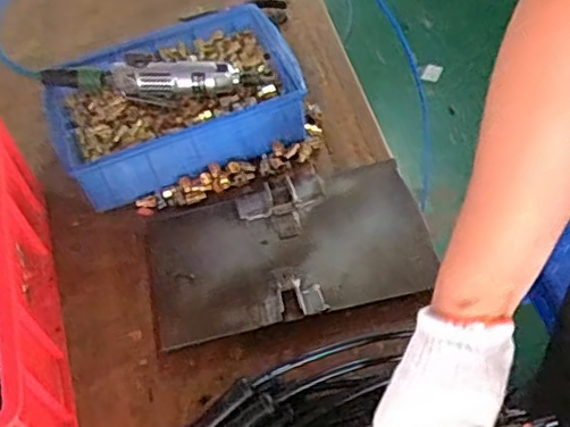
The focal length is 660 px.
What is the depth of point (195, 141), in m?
0.77
